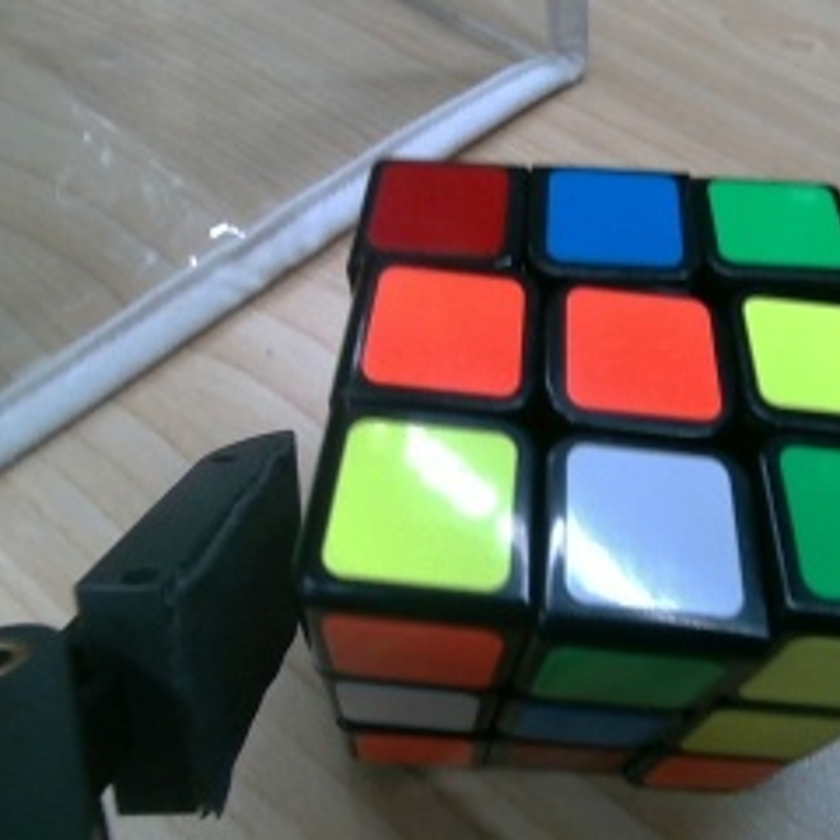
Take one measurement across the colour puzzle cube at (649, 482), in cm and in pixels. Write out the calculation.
True span ≈ 6.7 cm
Opposite edges: (629, 773), (671, 173)
Apparent span = sqrt((671 - 629)^2 + (773 - 173)^2) = 601 px
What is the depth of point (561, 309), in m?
0.071
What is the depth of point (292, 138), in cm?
18.0
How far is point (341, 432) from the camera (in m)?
0.062
